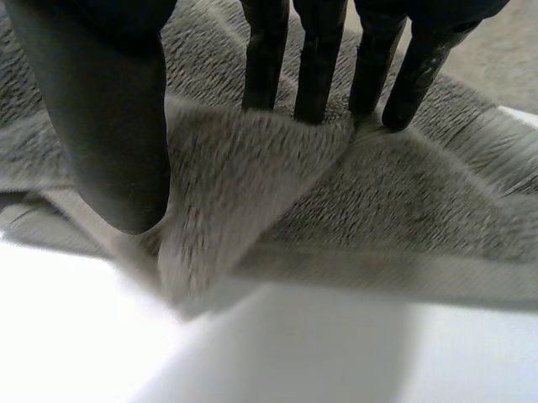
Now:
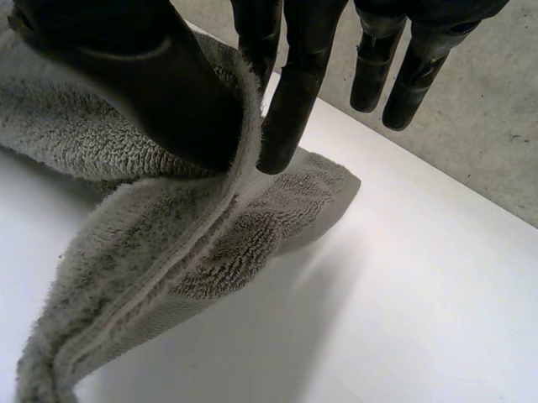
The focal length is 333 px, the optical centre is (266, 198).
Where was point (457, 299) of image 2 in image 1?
out of view
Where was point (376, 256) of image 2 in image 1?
out of view
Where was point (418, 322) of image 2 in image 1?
out of view
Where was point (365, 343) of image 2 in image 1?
out of view
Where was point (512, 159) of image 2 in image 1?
out of view
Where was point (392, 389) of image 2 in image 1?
out of view
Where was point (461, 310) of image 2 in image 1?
out of view
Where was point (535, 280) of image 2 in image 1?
out of view
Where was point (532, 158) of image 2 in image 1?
out of view
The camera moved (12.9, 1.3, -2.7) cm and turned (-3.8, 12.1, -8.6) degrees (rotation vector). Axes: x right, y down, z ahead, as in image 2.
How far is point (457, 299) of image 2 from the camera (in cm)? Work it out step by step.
Same point in image 1: out of view, so can't triangulate
Depth: about 33.8 cm
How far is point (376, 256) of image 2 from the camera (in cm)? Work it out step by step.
Same point in image 1: out of view, so can't triangulate
Depth: about 34.4 cm
